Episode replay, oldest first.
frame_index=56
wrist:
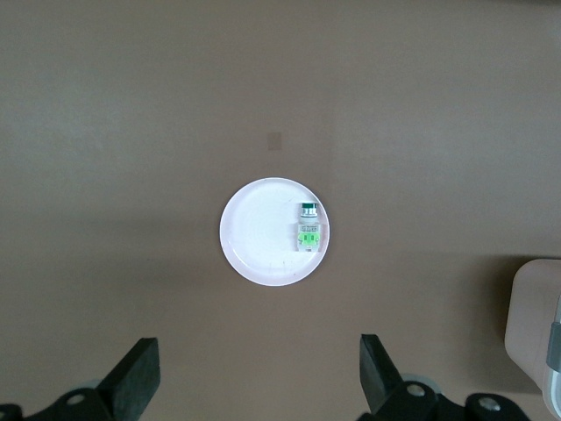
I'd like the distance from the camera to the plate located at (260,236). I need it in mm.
586 millimetres
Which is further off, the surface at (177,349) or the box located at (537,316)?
the surface at (177,349)
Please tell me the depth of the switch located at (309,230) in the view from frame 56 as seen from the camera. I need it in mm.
557 millimetres
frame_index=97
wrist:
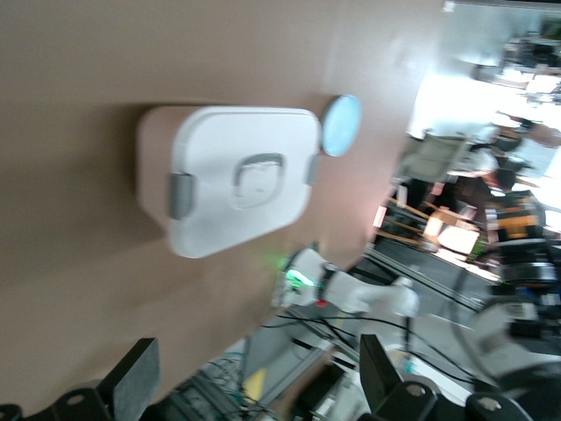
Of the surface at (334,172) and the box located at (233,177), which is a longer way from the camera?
the surface at (334,172)
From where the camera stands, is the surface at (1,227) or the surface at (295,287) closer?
the surface at (1,227)
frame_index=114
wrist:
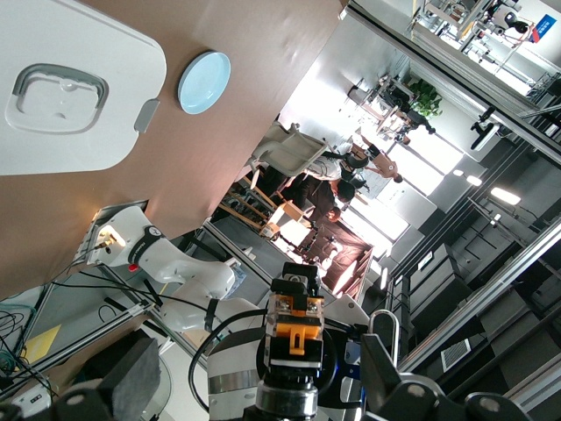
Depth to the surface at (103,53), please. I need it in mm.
437 millimetres
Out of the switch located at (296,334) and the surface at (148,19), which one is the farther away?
the surface at (148,19)
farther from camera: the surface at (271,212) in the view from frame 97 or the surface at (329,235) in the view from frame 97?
the surface at (329,235) in the view from frame 97
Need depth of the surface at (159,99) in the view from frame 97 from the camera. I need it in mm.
557 millimetres
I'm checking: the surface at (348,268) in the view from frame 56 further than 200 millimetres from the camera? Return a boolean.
true
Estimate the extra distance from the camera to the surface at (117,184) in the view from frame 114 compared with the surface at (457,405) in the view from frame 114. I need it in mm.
817 millimetres
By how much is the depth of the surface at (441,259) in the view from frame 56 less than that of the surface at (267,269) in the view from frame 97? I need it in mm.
457 millimetres
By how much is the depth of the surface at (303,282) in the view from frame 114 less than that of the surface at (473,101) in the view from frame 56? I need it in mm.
321 millimetres
